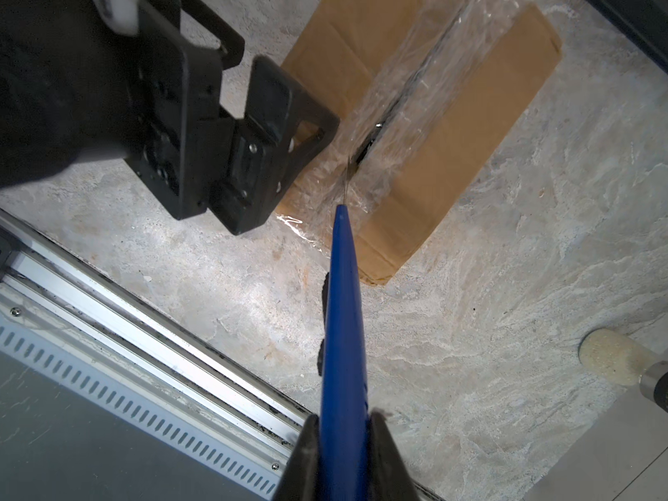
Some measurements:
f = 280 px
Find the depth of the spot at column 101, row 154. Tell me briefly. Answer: About 10.9 cm from the camera.
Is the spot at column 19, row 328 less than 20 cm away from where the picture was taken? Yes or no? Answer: no
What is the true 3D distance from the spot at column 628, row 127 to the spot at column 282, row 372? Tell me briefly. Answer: Estimated: 52.4 cm.
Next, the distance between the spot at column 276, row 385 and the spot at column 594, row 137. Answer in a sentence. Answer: It's about 49.7 cm.
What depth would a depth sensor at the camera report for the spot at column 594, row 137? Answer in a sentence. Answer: It's 35.4 cm away.
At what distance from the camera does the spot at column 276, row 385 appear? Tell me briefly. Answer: Around 36.3 cm.
